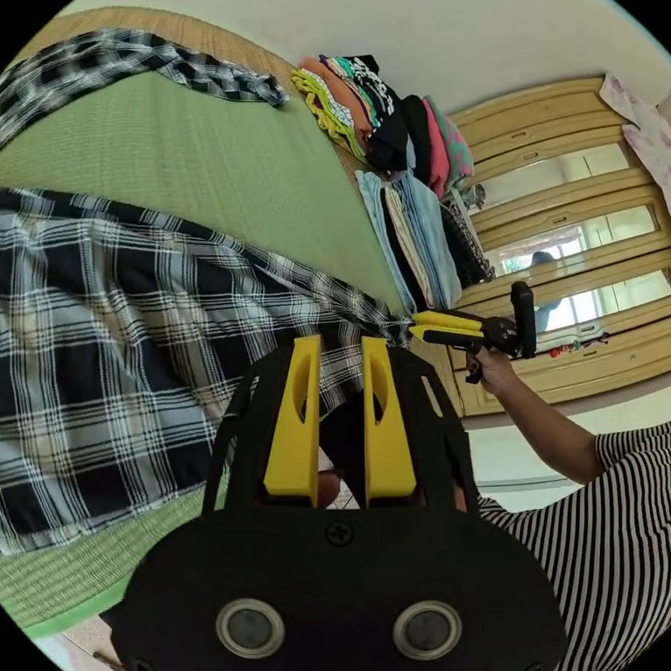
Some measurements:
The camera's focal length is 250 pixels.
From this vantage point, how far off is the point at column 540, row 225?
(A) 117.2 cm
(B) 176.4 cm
A

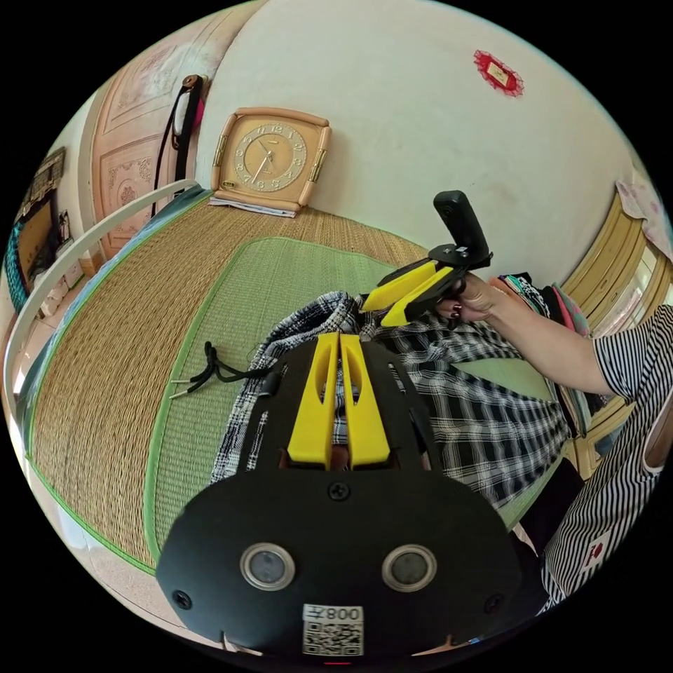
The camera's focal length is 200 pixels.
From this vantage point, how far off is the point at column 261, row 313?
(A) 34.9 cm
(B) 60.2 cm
A

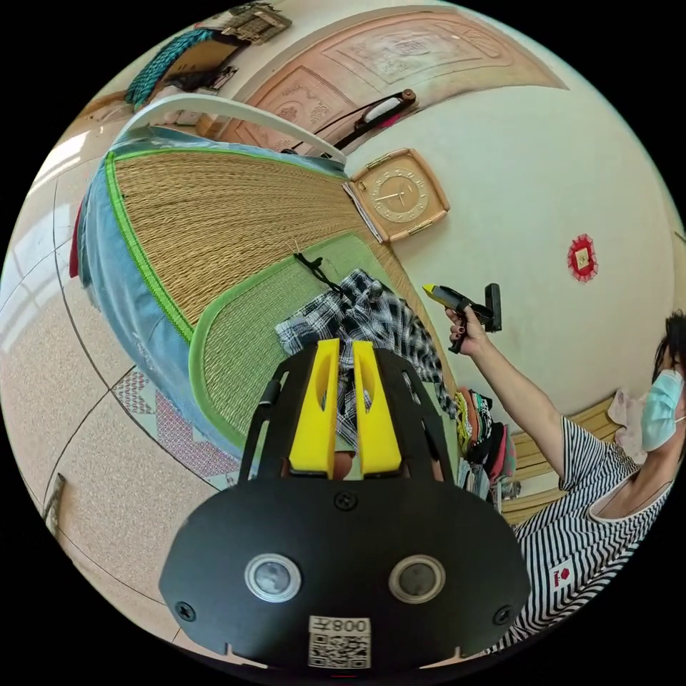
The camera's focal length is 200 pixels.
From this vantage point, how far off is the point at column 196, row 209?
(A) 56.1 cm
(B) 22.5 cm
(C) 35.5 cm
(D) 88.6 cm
B

